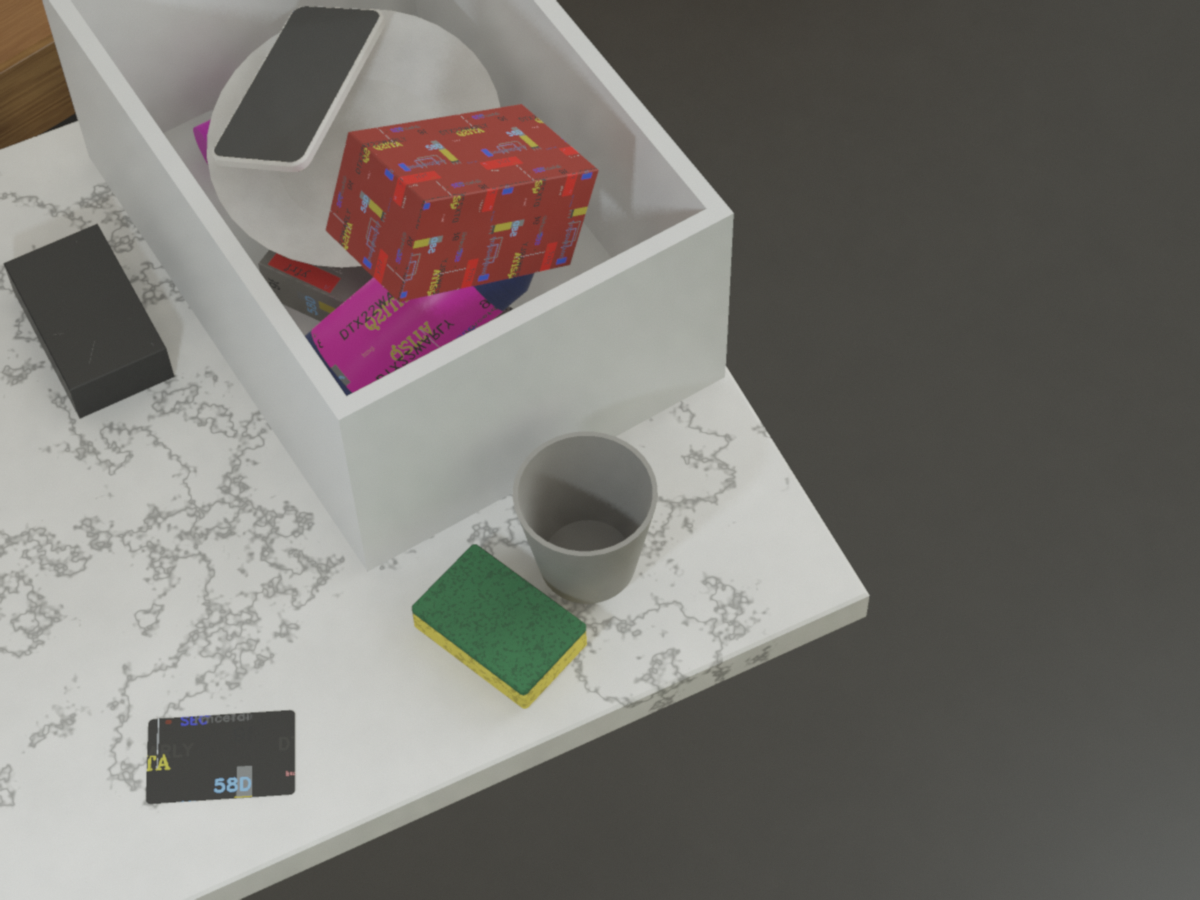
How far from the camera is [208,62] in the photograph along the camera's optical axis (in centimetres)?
165.7

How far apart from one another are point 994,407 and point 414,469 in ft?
4.17

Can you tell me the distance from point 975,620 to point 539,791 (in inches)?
18.38

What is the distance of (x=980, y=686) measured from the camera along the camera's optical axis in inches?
95.75

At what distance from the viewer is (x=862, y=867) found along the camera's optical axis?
2334mm

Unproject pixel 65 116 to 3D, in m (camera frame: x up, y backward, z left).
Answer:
(0.377, -2.813, 0.604)

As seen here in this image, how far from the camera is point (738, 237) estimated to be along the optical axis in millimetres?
2725

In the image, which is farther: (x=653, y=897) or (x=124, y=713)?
(x=653, y=897)

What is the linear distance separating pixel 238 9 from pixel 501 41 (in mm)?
177

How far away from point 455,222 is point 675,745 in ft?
3.63

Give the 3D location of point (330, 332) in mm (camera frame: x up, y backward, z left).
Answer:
(71, -1509, 163)

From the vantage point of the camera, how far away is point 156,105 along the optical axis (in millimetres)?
1659

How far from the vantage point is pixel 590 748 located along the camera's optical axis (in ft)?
7.88

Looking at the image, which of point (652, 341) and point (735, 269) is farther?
point (735, 269)

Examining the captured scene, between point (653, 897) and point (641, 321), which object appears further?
point (653, 897)

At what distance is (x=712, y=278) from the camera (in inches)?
58.04

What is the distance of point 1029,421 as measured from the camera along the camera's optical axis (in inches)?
102.10
